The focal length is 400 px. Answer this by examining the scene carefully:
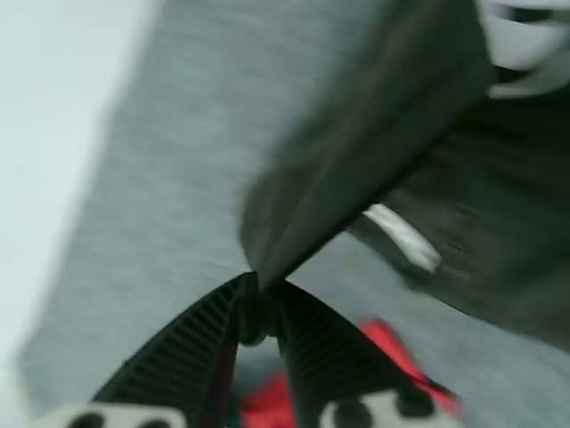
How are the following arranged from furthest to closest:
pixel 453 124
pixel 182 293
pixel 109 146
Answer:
pixel 109 146, pixel 182 293, pixel 453 124

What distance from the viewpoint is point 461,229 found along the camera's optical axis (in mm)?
216

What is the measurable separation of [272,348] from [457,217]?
0.17 m

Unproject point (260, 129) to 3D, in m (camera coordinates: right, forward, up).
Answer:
(-0.017, 0.292, 0.062)

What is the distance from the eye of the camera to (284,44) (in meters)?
0.28

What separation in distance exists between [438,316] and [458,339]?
0.054ft

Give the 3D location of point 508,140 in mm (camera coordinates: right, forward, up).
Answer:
(111, 200, 37)

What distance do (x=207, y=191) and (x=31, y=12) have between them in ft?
0.60

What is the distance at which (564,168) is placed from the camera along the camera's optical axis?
18.9 centimetres

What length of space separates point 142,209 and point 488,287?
28.5 cm

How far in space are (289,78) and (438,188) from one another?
0.415 ft

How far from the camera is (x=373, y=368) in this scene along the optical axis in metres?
0.09

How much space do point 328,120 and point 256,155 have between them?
61 mm

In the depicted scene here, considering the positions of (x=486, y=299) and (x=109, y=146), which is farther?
(x=109, y=146)

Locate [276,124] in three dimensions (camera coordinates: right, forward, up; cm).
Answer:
(-0.5, 28.5, 6.4)

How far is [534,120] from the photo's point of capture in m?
0.19

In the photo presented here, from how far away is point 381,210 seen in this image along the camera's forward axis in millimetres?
248

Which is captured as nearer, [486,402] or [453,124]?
[453,124]

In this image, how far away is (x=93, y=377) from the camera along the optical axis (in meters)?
0.43

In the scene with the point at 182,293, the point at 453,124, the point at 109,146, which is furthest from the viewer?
the point at 109,146

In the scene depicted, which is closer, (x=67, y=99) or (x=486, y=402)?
(x=486, y=402)

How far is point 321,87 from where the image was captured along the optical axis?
264mm

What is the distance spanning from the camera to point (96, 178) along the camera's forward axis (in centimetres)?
39.6
